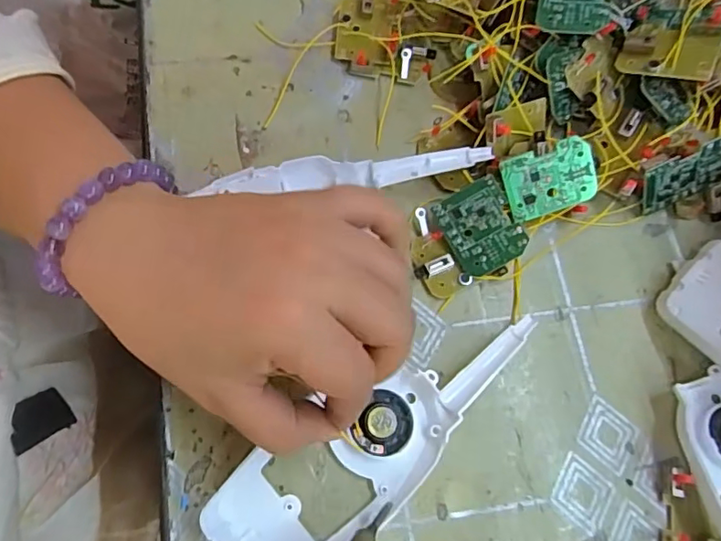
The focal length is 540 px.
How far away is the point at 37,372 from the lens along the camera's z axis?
271 millimetres

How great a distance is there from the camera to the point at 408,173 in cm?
27.2

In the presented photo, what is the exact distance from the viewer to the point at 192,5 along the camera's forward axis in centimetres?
30.9

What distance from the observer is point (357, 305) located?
0.603ft

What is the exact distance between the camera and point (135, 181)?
201 mm

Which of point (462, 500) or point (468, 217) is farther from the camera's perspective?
point (468, 217)

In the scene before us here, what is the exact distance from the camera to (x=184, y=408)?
241 millimetres

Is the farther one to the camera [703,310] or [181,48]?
[181,48]

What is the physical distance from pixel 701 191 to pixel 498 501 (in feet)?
0.621

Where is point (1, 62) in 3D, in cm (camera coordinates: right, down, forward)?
(-15.0, -8.7, 21.9)

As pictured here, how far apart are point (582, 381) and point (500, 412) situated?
0.147 ft

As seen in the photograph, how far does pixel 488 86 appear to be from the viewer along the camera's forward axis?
29.1 centimetres

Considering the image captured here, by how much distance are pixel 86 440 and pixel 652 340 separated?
0.301 meters

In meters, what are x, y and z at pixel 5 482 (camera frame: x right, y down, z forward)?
(-0.153, 0.092, 0.225)

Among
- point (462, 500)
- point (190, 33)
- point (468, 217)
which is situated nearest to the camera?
point (462, 500)

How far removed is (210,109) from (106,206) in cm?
11.8

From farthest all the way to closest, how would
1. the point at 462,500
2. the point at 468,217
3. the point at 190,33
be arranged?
the point at 190,33 > the point at 468,217 > the point at 462,500

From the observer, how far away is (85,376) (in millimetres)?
291

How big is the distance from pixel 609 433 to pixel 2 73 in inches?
12.28

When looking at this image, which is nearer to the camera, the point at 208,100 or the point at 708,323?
the point at 708,323

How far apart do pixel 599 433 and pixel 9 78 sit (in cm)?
30.5

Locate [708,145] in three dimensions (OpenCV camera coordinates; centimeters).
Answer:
(16.6, -6.0, 27.3)

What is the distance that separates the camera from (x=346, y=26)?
1.007 ft
